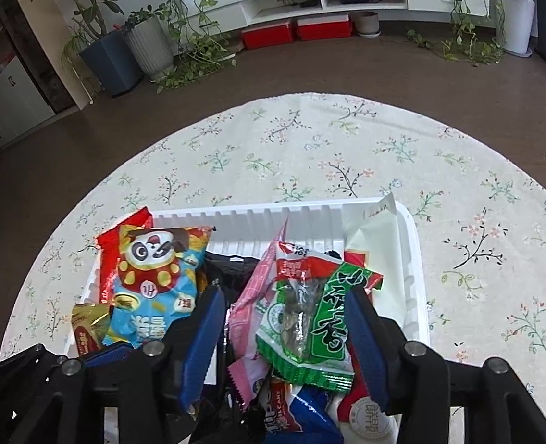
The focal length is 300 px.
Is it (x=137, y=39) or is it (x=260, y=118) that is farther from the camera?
(x=137, y=39)

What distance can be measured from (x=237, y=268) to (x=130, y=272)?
6.7cm

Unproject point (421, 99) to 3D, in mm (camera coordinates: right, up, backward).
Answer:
(603, 499, -1022)

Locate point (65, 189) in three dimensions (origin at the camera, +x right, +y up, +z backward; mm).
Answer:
(-1183, 178, -1368)

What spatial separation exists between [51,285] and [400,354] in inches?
13.91

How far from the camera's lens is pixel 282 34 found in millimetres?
1584

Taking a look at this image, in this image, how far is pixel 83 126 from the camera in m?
1.846

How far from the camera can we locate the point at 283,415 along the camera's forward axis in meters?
0.126

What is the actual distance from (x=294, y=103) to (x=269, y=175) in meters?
0.114

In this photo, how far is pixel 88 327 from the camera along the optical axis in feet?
0.532

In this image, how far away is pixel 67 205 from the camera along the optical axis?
1.271 m

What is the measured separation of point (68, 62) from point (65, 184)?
130.1 centimetres

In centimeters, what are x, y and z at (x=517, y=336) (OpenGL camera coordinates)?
(15.5, -7.4, -12.9)

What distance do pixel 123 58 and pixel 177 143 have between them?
196.5 centimetres

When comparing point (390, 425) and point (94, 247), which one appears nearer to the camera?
point (390, 425)

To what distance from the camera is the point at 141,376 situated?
64 mm

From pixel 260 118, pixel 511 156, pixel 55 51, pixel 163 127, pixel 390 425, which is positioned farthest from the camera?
pixel 55 51

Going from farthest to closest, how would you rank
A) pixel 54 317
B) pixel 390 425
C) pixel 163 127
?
pixel 163 127, pixel 54 317, pixel 390 425

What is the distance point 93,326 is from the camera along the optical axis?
16.2 cm

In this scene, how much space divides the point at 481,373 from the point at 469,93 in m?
1.357

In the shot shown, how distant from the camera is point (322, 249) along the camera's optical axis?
8.25 inches

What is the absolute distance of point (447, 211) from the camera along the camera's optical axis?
198 mm

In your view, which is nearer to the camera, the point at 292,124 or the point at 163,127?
the point at 292,124
